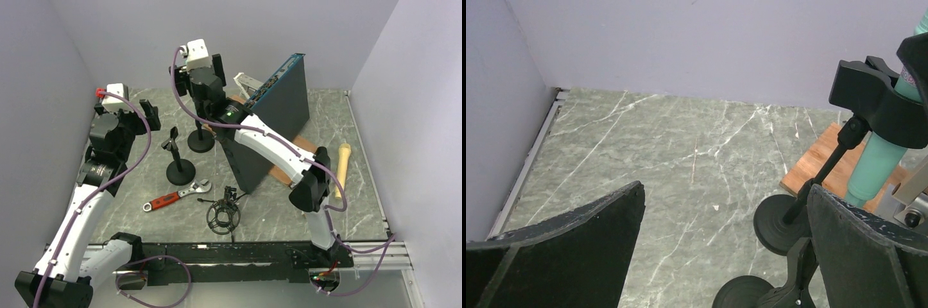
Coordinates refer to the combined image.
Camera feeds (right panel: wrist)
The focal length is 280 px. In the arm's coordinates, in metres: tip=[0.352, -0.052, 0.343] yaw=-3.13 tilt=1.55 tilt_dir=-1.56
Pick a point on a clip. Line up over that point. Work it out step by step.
Clip: at (876, 106)
Where the gripper would land: (696, 302)
Offset right in the image ≈ 0.129 m
Offset up in the image ≈ 0.102 m
Image right, in the arm's axes = (cos(yaw), sin(yaw)) = (cos(-3.13), sin(-3.13)) = (-1.000, -0.012)
Image up, in the arm's axes = (-sin(yaw), cos(yaw)) = (0.012, -1.000)
Move = offset right * image right + offset up * image up = 0.129 * (-1.000, -0.012) + 0.102 * (0.012, -1.000) = (-0.128, -0.104) m
New position = tip + move = (0.352, -0.052) + (-0.128, -0.104) = (0.224, -0.156) m
Length of the move = sqrt((-0.128)^2 + (-0.104)^2) = 0.165 m
Lined up before moving (within 0.02 m)? 0.165 >= 0.02, so no
